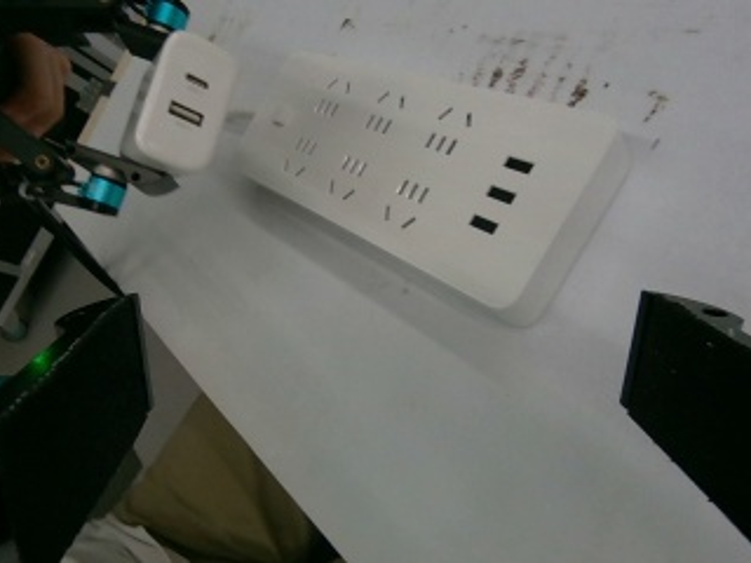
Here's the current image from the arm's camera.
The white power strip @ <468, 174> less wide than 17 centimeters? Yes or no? Yes.
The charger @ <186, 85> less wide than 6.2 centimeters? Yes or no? Yes.
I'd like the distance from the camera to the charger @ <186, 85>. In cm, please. I'd say 17.7 centimeters.
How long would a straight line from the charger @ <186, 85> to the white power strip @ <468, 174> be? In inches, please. 4.7 inches
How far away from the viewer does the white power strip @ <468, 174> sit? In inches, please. Roughly 8.7 inches from the viewpoint.
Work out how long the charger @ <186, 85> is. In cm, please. It measures roughly 4.7 centimeters.
